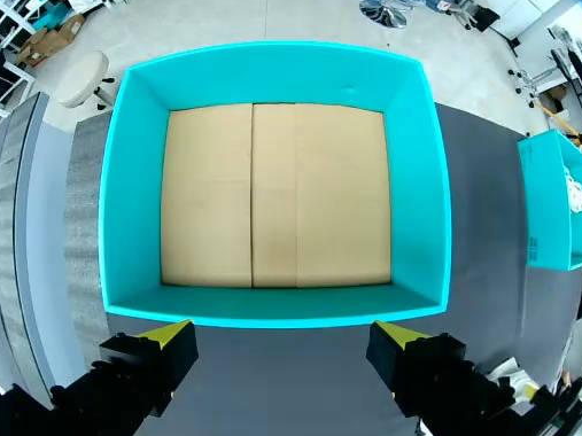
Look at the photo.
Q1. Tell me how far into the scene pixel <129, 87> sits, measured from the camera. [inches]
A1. It's roughly 8.7 in from the lens.

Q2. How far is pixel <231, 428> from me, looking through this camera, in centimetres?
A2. Pixel <231, 428> sits about 31.7 cm away.

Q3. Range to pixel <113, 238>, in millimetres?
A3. About 216 mm.

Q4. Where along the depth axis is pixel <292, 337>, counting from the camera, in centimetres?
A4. I'd estimate 33.4 cm.

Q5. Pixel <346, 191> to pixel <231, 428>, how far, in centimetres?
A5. That's roughly 47.4 cm.

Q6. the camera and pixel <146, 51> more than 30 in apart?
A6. yep

